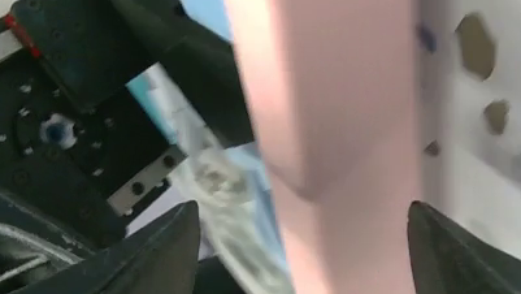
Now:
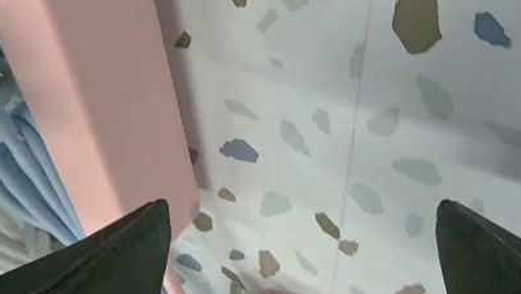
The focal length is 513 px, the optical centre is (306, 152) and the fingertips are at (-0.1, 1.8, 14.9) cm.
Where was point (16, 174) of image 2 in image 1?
[272, 219]
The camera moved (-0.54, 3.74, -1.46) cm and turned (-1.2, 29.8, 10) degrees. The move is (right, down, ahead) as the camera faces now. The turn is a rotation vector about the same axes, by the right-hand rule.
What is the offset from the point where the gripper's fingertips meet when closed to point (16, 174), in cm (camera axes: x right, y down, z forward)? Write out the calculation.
In image 1: (272, 219)
Lens distortion: small
Without the rotation = (272, 219) rotated by (1.2, -29.8, -10) degrees = (-17, 252)
Shift in y = 252 - 174 = 78 px
Pixels from centre = 252 - 152 = 100 px
Depth = (focal length × move down - pixels from centre × move ahead) / shift = (513 × 3.74 - 100 × (-1.46)) / 78 = (1918.62 - (-146)) / 78 = 2064.62 / 78 = 26.5 cm
Right of the camera ≈ -15.2 cm
Down from the camera ≈ 1.2 cm
Offset = (right, down, depth) - fingertips = (-15.2, 1.2, 26.5) - (-0.1, 1.8, 14.9) = (-15.1, -0.6, 11.6) cm
Between the fingers? no
